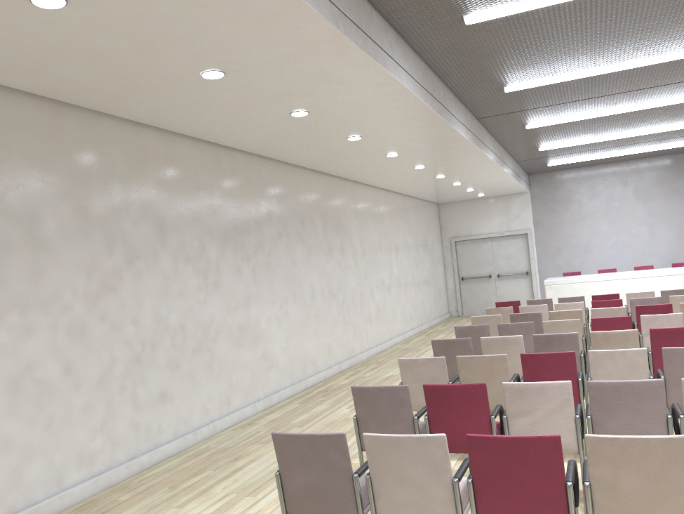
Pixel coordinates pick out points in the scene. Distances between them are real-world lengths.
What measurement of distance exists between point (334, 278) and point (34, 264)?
636cm

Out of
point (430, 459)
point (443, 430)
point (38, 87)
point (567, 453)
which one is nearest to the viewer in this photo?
point (430, 459)

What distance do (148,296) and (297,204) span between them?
393cm

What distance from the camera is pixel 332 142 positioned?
854 centimetres

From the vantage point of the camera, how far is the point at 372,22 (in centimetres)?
536

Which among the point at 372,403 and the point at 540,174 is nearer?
the point at 372,403

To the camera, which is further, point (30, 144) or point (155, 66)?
point (30, 144)

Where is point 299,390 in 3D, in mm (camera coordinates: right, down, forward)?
(-639, 1997, 9282)

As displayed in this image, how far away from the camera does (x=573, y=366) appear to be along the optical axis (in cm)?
519

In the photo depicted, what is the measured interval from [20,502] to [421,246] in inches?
517

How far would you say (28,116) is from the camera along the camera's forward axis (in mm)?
5320

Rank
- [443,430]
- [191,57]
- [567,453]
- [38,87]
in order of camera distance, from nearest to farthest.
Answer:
1. [567,453]
2. [443,430]
3. [191,57]
4. [38,87]

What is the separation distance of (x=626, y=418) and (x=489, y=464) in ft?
4.64

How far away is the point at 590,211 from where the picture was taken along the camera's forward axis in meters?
17.6

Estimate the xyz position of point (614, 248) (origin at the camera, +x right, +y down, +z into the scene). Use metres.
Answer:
(7.64, -0.24, 17.34)

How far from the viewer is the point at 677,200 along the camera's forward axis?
16.8 metres

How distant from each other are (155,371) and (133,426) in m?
0.61

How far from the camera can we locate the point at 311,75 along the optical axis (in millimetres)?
5549

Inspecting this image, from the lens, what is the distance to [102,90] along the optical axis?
5.40 m

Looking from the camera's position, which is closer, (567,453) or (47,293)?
(567,453)

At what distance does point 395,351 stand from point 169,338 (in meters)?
6.71

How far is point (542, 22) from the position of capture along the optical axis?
243 inches

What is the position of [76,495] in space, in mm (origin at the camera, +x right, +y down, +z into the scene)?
(-2259, 2030, 5305)
